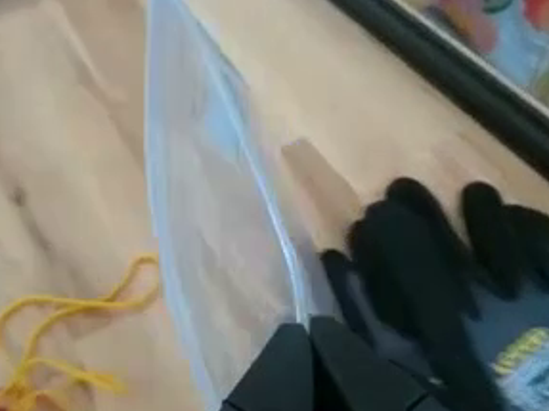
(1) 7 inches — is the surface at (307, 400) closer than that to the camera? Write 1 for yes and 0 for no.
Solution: 1
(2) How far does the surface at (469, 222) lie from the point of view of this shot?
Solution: The camera is 32.9 centimeters from the surface at (469, 222).
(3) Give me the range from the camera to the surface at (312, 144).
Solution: Approximately 38.7 centimeters.
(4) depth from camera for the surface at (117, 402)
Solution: 28.3 centimeters or so.
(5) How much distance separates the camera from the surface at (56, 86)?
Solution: It's 43.0 centimeters away.
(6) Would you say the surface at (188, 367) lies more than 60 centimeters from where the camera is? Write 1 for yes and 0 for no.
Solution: 0
